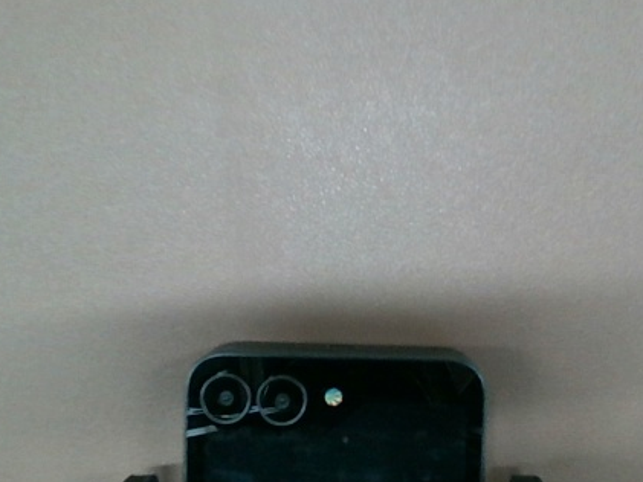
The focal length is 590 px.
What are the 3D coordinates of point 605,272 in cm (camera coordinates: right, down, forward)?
(7.4, 0.8, 14.8)

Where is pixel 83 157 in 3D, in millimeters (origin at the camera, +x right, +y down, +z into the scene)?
(-61, -21, 158)

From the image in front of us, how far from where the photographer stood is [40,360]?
0.524 feet

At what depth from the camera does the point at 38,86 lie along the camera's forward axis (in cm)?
15.9

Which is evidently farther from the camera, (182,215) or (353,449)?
(182,215)

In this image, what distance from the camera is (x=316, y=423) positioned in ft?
0.44

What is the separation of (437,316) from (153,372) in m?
0.08

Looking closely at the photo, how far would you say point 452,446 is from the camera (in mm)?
131

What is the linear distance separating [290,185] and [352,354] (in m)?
0.05

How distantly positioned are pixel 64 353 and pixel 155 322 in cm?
2.5

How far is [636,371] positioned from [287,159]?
10.7 centimetres

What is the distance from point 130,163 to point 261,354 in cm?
6.1

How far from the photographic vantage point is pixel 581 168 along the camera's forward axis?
14.9 centimetres

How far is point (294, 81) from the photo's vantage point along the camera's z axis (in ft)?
0.51

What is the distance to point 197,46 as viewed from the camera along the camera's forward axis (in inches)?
6.14

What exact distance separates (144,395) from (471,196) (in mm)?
100

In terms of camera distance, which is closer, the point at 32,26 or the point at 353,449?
the point at 353,449

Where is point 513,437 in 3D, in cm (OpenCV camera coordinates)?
(5.1, 5.2, 15.0)

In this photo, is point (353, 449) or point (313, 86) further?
point (313, 86)

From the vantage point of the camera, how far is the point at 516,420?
150mm

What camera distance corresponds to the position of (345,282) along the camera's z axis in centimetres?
15.3
